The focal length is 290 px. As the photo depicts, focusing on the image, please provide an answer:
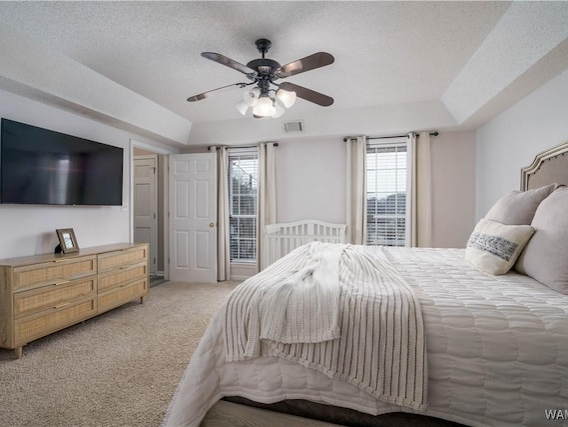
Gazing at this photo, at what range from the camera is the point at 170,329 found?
279 centimetres

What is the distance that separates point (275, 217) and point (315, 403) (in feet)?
11.3

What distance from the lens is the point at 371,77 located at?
9.92 ft

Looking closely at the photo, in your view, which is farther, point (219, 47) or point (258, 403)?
point (219, 47)

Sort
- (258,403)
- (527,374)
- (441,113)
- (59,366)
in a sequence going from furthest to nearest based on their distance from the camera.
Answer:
(441,113) > (59,366) > (258,403) > (527,374)

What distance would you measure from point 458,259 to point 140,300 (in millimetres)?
3515

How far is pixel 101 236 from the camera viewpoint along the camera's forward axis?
351 centimetres

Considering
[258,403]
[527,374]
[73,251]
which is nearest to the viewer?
[527,374]

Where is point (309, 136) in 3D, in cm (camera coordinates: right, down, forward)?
(38, -115, 430)

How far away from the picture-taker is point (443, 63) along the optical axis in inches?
108

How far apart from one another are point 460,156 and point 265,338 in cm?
406

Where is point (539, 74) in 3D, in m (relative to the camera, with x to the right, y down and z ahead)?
(2.01, -1.10, 2.35)

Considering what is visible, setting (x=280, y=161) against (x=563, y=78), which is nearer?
(x=563, y=78)

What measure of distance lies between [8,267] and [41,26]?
183 centimetres

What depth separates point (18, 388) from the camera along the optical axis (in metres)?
1.83

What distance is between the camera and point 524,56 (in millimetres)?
2214

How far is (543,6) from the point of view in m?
1.84

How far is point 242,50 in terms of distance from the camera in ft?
8.06

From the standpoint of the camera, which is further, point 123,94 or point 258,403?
point 123,94

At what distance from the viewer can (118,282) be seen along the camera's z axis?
3146 millimetres

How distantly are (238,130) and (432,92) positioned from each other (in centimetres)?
265

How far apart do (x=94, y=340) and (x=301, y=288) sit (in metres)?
2.27

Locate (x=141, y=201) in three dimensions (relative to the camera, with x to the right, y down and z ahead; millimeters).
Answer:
(-2696, -227, 5307)
